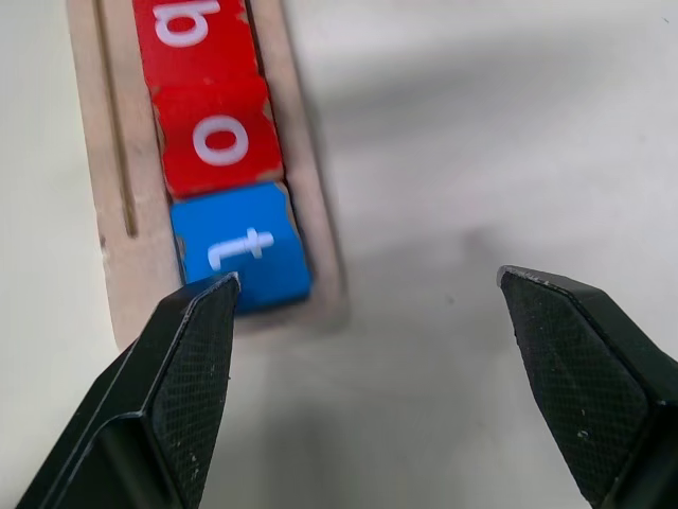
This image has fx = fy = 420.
Question: Tell me how far into the scene point x=134, y=322 sits, measured from the camera.
[A] 0.440 metres
[B] 0.112 metres
[C] 0.222 metres
Answer: [B]

Question: How far back from the lens is point x=234, y=108?
[A] 0.115 metres
[B] 0.240 metres
[C] 0.499 metres
[D] 0.055 metres
Answer: [A]

Question: Where along the depth axis is point x=357, y=195, counting from the camera?
[A] 0.133 metres
[B] 0.056 metres
[C] 0.036 metres
[D] 0.086 metres
Answer: [A]

Question: In this picture, how far from the camera is point x=119, y=180?
[A] 0.038 metres
[B] 0.021 metres
[C] 0.117 metres
[D] 0.067 metres
Answer: [C]

Question: How far does the camera sit from point x=324, y=64?
[A] 0.139 metres
[B] 0.073 metres
Answer: [A]

Question: What is the distance between the camera and point x=296, y=129?
[A] 0.127 metres
[B] 0.251 metres
[C] 0.496 metres
Answer: [A]

Question: What's the depth of point x=327, y=30 in this frame?
[A] 0.229 metres
[B] 0.369 metres
[C] 0.142 metres
Answer: [C]

Question: How far is point x=119, y=180 to point x=357, y=195?
[A] 0.113 metres
[B] 0.070 metres
Answer: [B]

